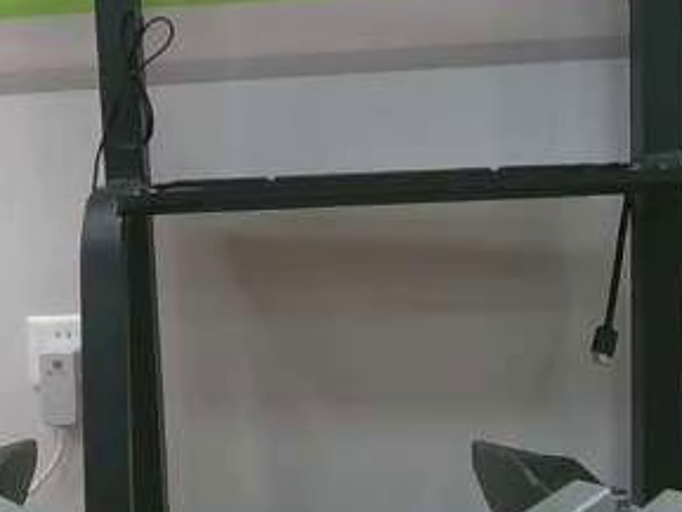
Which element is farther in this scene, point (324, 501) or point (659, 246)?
point (324, 501)

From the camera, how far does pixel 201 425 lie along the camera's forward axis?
3.557 ft

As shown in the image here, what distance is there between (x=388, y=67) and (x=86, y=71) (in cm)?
34.0

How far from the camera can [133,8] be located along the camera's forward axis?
0.89 meters

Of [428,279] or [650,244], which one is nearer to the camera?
[650,244]

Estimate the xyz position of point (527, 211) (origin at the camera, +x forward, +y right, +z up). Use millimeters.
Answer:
(1081, 206, 51)

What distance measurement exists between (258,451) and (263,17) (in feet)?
1.65

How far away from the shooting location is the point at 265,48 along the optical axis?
3.386ft

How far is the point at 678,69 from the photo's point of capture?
919 millimetres

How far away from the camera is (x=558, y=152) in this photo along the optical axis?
3.525 ft

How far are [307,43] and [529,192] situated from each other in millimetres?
375

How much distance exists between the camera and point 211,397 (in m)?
1.08

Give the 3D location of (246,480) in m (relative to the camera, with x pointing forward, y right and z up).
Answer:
(1.096, -0.114, -0.267)

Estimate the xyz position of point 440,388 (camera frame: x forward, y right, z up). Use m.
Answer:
(1.099, 0.111, -0.154)

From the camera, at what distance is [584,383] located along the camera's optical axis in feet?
3.65

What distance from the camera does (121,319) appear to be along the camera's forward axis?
0.80 meters

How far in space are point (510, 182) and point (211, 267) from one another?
0.42 metres

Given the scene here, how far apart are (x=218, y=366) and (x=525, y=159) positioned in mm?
420

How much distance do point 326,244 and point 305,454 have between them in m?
0.25

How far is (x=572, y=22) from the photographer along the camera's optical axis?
1056 mm

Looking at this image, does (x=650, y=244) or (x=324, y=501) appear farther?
(x=324, y=501)
